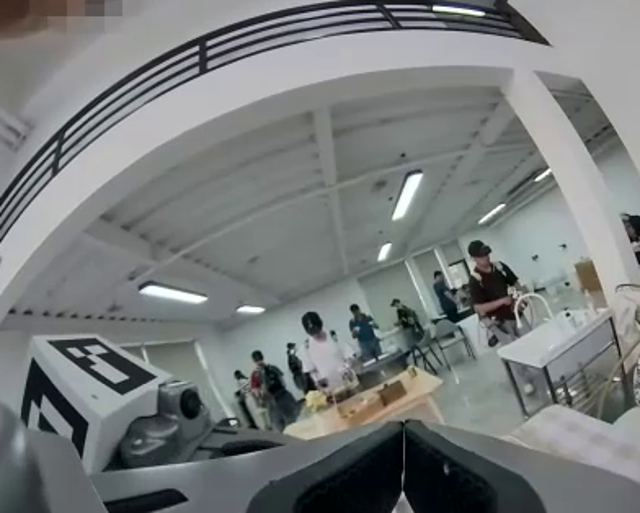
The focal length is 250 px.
Can you see whether pixel [596, 136] or pixel [516, 92] is farther from the camera?
=> Pixel [596, 136]
Can you see whether pixel [616, 236] or pixel [420, 226] is farther from the camera?
=> Pixel [420, 226]
What's the depth to pixel [332, 177] (metres)?
=> 2.36 m
Let me know the depth of pixel [312, 363]. Give it in metres.
=> 2.23 m
Report the depth value at pixel [386, 154]. Give it in metres.
=> 2.52 m
How far are pixel [516, 92] and pixel [420, 226] from each other (metres)?
=> 2.96 m
Quick check: how far is pixel [332, 177] from pixel [386, 154] (metres)?
=> 0.67 m
